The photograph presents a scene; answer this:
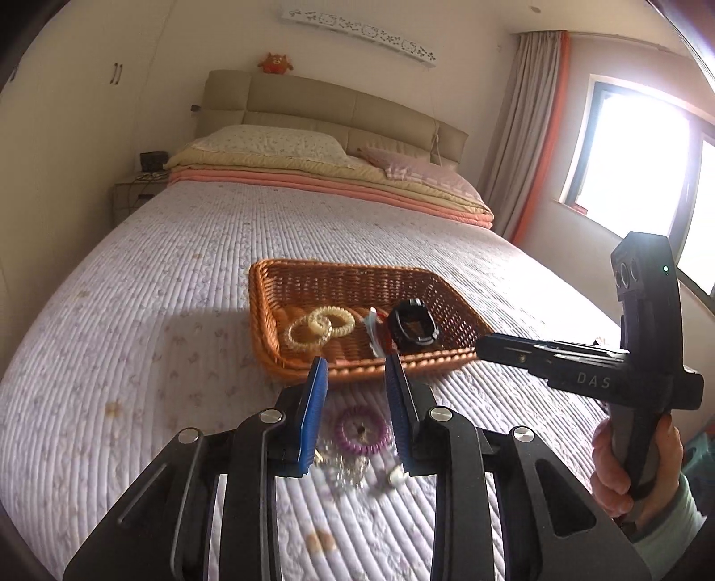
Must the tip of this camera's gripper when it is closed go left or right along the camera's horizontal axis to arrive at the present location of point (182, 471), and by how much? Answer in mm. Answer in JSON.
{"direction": "left", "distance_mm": 46}

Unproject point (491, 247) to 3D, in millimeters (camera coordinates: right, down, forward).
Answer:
(594, -215, 1108)

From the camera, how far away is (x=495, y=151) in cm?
195.0

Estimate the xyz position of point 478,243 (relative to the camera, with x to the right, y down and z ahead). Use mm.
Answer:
(519, -224, 1089)

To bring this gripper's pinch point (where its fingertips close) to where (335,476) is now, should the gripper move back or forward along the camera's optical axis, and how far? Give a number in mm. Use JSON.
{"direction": "forward", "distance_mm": 58}

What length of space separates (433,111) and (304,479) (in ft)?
7.402

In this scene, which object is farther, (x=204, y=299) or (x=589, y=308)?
(x=589, y=308)

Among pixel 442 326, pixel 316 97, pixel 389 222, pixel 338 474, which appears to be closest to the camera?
pixel 338 474

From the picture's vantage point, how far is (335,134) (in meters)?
1.474

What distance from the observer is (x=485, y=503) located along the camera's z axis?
0.150ft

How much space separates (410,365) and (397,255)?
44.7 centimetres

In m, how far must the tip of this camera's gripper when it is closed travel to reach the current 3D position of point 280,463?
0.069

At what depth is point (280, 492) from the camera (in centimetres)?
16.4

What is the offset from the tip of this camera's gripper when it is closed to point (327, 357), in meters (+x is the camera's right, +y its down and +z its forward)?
(-0.032, 0.030, 0.155)

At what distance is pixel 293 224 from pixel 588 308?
3.703 ft

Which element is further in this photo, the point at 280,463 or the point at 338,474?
the point at 338,474

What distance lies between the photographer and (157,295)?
0.305 meters

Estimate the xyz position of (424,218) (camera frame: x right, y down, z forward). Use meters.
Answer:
(0.306, -0.355, 1.201)

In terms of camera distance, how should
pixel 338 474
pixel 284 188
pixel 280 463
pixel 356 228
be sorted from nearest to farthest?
pixel 280 463 < pixel 338 474 < pixel 356 228 < pixel 284 188

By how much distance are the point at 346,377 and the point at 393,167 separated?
1218 mm

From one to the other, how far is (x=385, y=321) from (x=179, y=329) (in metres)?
0.252

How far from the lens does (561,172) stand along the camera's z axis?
4.897 feet

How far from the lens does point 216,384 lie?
0.758 feet

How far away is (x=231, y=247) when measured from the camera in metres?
0.477

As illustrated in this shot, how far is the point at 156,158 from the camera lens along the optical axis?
4.202ft

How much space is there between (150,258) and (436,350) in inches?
18.94
